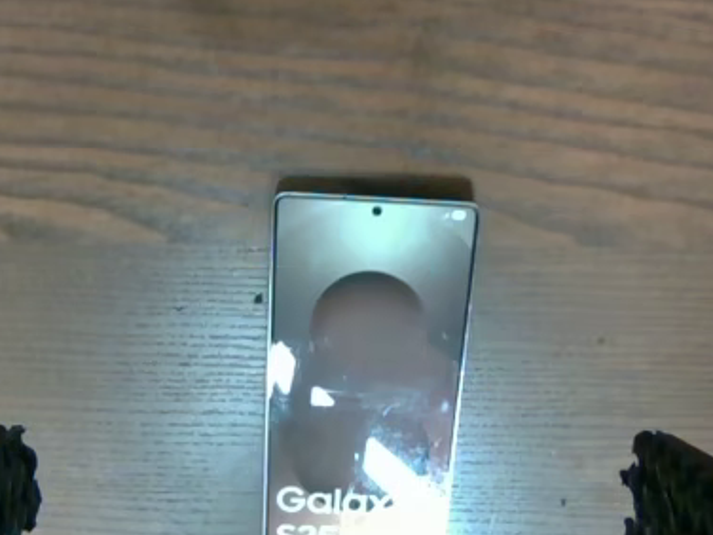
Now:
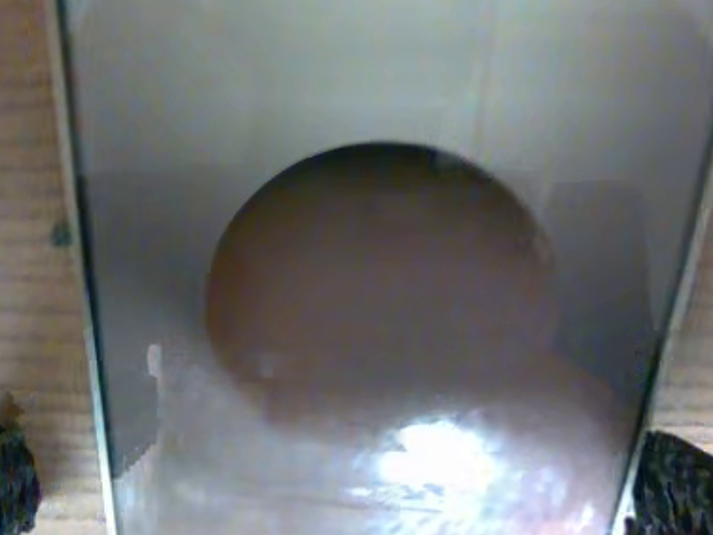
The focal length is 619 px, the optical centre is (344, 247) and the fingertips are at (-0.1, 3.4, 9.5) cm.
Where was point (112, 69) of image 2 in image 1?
[286, 246]
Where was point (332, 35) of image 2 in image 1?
[354, 240]
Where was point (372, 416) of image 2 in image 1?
[365, 365]
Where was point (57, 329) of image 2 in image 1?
[253, 334]
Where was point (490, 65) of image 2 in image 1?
[400, 250]
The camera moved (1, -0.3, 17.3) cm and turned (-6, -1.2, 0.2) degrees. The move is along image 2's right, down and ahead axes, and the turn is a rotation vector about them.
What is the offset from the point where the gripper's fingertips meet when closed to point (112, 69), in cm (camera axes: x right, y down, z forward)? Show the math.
In image 1: (286, 246)
Lens distortion: small
Without the rotation = (286, 246) rotated by (6, 1.2, -0.2) degrees = (299, 181)
Disparity in x = 299 - 112 = 187 px
Pixels from centre = 299 - 344 = -45 px
Depth = (focal length · move right - pixels from centre · move ahead) / disparity = (619 · 1 - (-45) · 17.3) / 187 = (619 - (-778.5)) / 187 = 1397.5 / 187 = 7.5 cm
Right of the camera = (x - centre x) · depth / focal length = (112 - 344) · 7.5 / 619 = -2.8 cm
Down from the camera = (y - centre y) · depth / focal length = (69 - 247) · 7.5 / 619 = -2.2 cm
Offset = (right, down, depth) - fingertips = (-2.8, -2.2, 7.5) - (-0.1, 3.4, 9.5) = (-2.7, -5.6, -2.0) cm
Between the fingers? no
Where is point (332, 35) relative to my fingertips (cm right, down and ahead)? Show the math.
In image 1: (354, 240)
Lens distortion: small
Without the rotation = (354, 240) rotated by (6, 1.2, -0.2) degrees = (367, 175)
Disparity in y = 175 - 35 = 140 px
Pixels from centre = 175 - 247 = -72 px
Depth = (focal length · move down - pixels from centre · move ahead) / disparity = (619 · (-0.3) - (-72) · 17.3) / 140 = (-185.7 - (-1245.6)) / 140 = 1059.9 / 140 = 7.6 cm
Right of the camera = (x - centre x) · depth / focal length = (332 - 344) · 7.6 / 619 = -0.1 cm
Down from the camera = (y - centre y) · depth / focal length = (35 - 247) · 7.6 / 619 = -2.6 cm
Offset = (right, down, depth) - fingertips = (-0.1, -2.6, 7.6) - (-0.1, 3.4, 9.5) = (0.0, -6.0, -1.9) cm
Between the fingers? no
